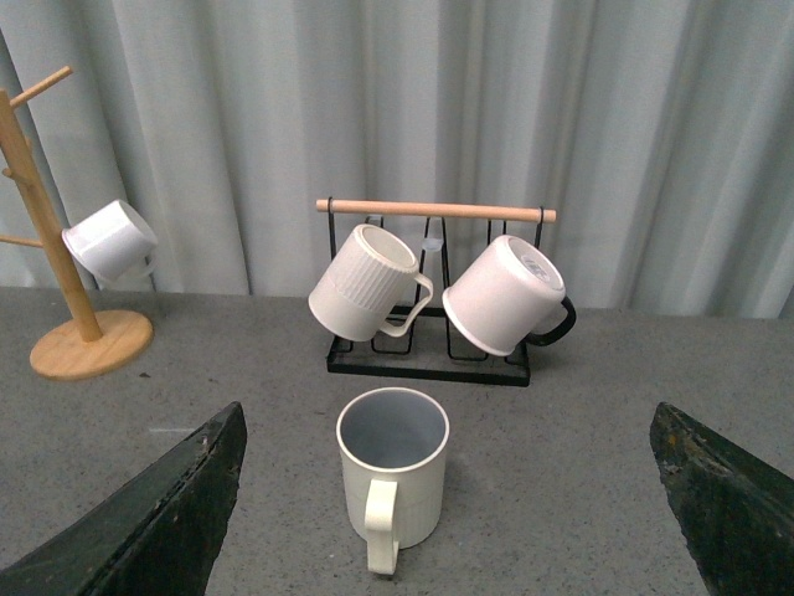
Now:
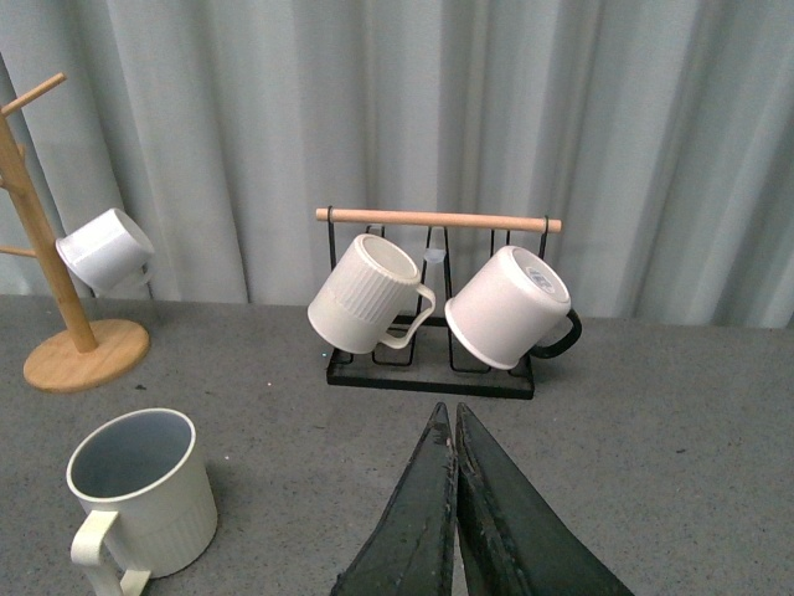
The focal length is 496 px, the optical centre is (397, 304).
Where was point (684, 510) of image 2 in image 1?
hidden
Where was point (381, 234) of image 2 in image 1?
[380, 224]
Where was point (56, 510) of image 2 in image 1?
[64, 491]
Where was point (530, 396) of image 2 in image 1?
[526, 383]
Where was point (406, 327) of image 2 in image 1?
[404, 317]
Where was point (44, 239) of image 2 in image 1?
[50, 229]
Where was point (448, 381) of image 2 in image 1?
[446, 369]
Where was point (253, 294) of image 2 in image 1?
[255, 286]
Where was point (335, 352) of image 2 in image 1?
[335, 340]
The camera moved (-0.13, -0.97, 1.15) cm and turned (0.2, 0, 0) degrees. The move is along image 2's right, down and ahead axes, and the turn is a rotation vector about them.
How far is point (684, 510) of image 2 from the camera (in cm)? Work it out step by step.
Same point in image 1: hidden, so can't triangulate
Depth ≈ 40.6 cm
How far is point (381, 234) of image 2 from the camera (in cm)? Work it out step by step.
Same point in image 1: (380, 224)
Lens distortion: small
Corrected for the turn = (380, 224) rotated by (-0.2, 0, 0) degrees = (380, 226)
Parallax in y = 226 − 234 = -8 px, too small to triangulate
Depth ≈ 54.2 cm
